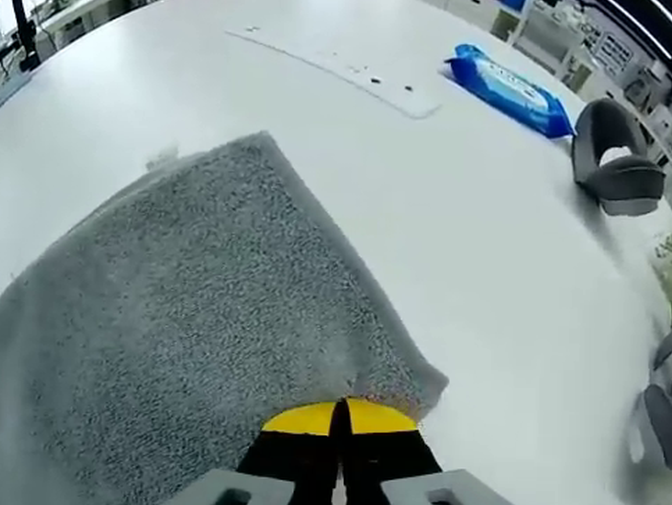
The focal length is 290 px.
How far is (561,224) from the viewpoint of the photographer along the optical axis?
0.204m

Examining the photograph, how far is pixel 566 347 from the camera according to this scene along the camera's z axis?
15.0cm

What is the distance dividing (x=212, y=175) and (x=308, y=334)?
0.326ft

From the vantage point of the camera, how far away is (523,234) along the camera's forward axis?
188 mm

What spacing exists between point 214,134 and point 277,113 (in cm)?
5.0

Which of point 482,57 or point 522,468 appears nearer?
point 522,468

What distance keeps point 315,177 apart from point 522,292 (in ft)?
0.501

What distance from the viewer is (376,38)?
32.0 cm

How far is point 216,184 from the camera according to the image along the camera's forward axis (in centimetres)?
14.6

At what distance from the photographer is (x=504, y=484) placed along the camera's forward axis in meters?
0.104

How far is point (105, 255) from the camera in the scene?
0.120m

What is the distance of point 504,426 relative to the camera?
0.399 feet

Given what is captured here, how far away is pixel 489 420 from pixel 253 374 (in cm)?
12.3

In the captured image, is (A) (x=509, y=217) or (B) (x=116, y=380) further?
(A) (x=509, y=217)

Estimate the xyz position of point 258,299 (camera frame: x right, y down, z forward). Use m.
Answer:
(-0.033, 0.020, 0.122)

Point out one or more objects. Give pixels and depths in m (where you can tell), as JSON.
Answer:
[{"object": "towel", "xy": [192, 351], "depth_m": 0.108}, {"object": "table", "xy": [482, 238], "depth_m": 0.177}, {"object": "grey headset", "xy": [615, 163]}, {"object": "bright blue packet", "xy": [508, 84], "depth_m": 0.274}]

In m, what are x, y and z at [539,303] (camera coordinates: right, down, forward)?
(0.136, 0.032, 0.162)

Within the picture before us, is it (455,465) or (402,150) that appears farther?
(402,150)
